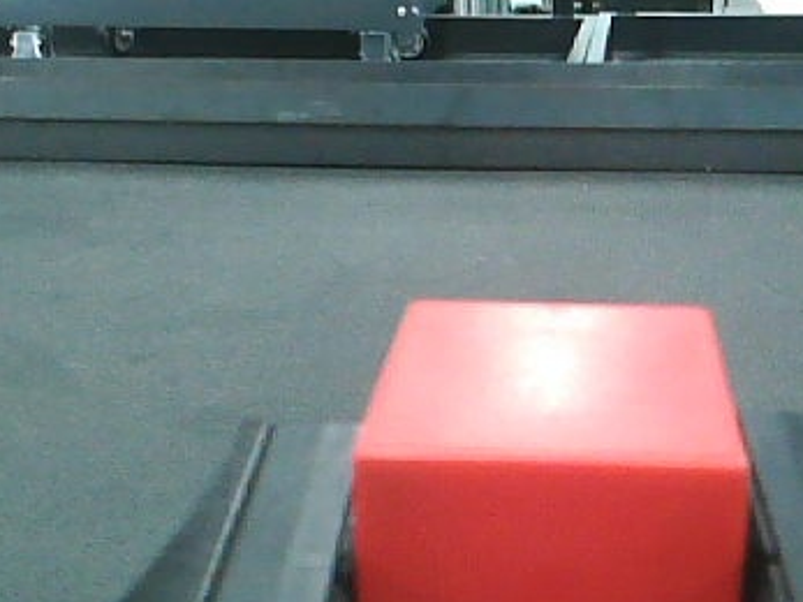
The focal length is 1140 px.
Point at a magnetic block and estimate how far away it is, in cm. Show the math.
Pixel: (554, 545)
Edges: (352, 537), (750, 537)
Span in pixels = 750 - 352 = 398 px
Real span ≈ 3.1 cm
Depth = focal length × real span / span in pixels = 1140 × 3.1 / 398 = 8.9 cm
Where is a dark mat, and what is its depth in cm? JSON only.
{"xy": [75, 336], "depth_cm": 70.2}
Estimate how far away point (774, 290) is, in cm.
75.9
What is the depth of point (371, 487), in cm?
8.9
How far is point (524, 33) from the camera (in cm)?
179.1
